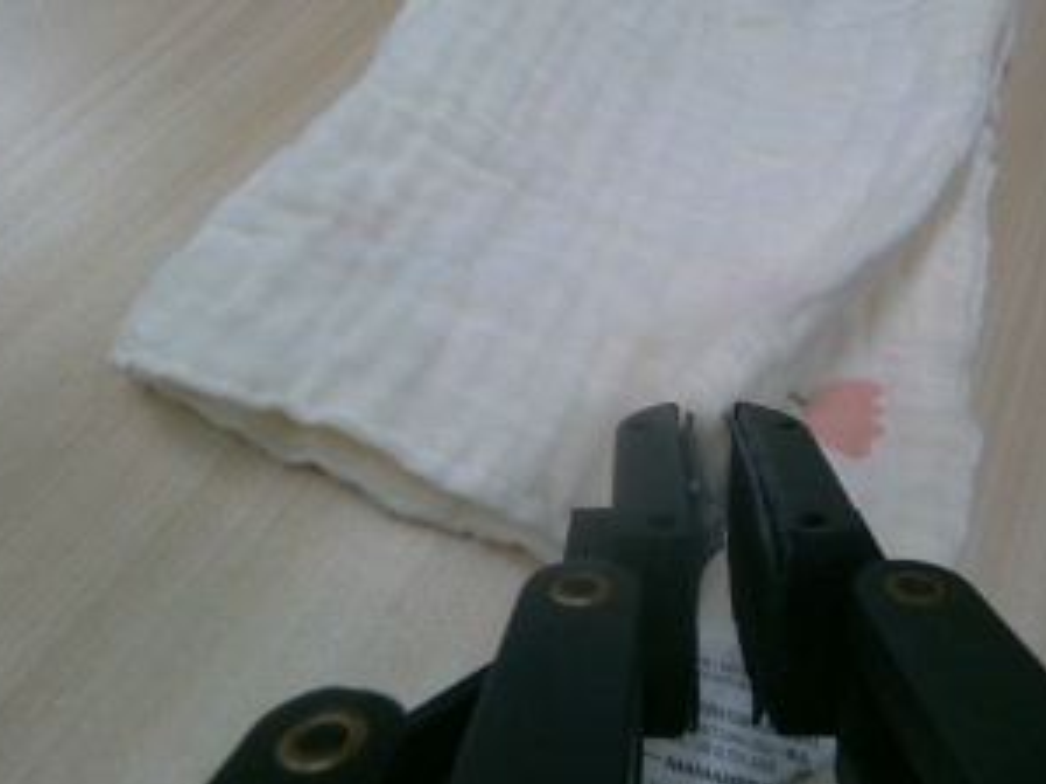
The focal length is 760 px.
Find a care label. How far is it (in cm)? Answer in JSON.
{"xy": [732, 778], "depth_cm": 8.8}
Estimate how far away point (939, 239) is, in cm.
15.9
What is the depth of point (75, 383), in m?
0.130
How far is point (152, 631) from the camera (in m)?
0.113
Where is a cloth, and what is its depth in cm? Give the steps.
Location: (592, 225)
Edges: (159, 274), (985, 281)
Size in the image = sqrt((985 - 159)^2 + (281 - 274)^2) = 826 px
Physical size ≈ 15.9 cm
Depth = focal length * physical size / size in the image = 760 * 15.9 / 826 = 14.6 cm
